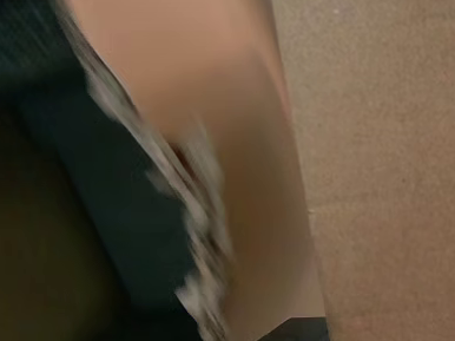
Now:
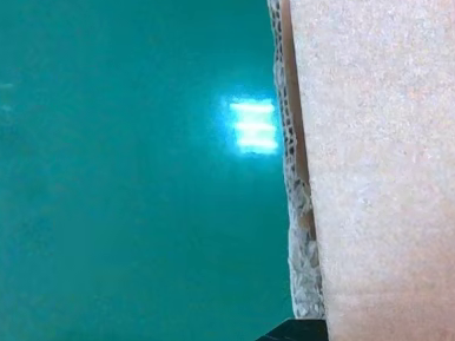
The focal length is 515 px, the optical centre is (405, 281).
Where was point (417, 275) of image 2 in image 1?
moved
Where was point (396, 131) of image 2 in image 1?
moved
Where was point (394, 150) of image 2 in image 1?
moved
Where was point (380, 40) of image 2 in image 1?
moved
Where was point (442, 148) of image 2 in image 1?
moved
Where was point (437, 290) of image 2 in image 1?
moved
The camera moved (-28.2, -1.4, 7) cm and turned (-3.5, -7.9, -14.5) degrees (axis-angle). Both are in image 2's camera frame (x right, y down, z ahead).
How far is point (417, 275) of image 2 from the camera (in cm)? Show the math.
In image 1: it moved, so can't triangulate
Depth ≈ 12.3 cm
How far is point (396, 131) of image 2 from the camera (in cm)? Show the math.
In image 1: it moved, so can't triangulate
Depth ≈ 11.2 cm
